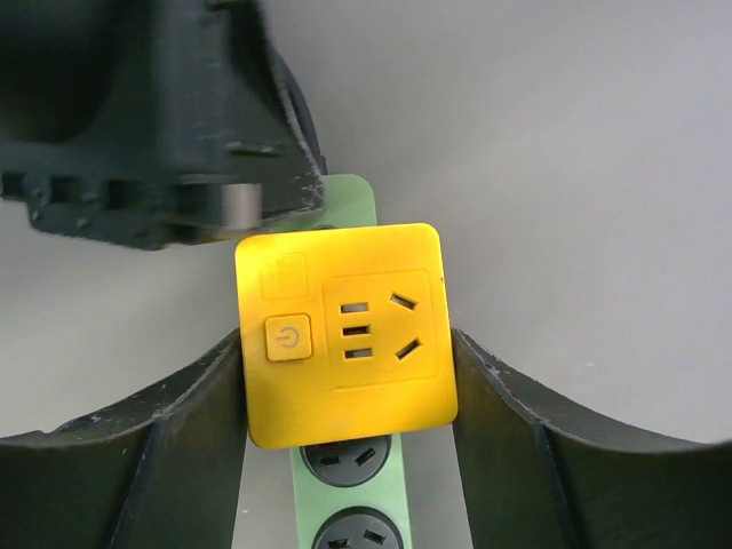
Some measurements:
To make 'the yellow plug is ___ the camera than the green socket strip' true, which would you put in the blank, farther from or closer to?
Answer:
Closer to.
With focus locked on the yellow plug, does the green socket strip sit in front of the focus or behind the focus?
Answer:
Behind the focus.
